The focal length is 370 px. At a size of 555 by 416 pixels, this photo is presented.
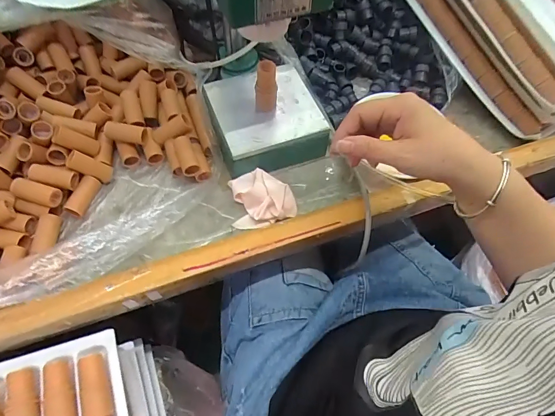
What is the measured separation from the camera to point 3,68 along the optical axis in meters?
0.450

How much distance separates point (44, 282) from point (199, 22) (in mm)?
387

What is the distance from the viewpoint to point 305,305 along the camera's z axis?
0.457 m

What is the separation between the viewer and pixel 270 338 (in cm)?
41.7

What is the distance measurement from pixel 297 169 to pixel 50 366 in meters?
0.330

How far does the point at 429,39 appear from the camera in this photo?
528mm

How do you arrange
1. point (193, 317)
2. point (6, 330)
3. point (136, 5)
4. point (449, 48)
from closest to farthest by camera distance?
point (6, 330) < point (136, 5) < point (449, 48) < point (193, 317)

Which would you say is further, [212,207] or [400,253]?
[400,253]

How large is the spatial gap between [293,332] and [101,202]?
26.6cm

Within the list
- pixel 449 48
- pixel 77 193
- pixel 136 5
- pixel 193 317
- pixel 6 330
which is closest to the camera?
pixel 6 330

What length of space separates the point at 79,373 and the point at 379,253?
38.6 centimetres

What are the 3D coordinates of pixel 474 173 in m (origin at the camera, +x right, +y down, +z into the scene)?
(0.165, -0.029, 0.314)

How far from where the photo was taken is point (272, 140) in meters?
0.427

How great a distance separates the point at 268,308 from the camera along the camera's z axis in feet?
1.456

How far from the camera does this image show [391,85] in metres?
0.532

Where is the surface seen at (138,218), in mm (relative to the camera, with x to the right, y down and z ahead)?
(-149, 11, 401)

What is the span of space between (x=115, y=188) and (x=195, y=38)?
0.823 feet

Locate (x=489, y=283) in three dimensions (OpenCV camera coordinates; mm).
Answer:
(362, 129, 639)

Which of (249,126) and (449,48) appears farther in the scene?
(449,48)

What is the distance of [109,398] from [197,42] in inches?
18.28

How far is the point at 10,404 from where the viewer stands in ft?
1.069

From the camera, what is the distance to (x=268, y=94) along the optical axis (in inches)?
16.98
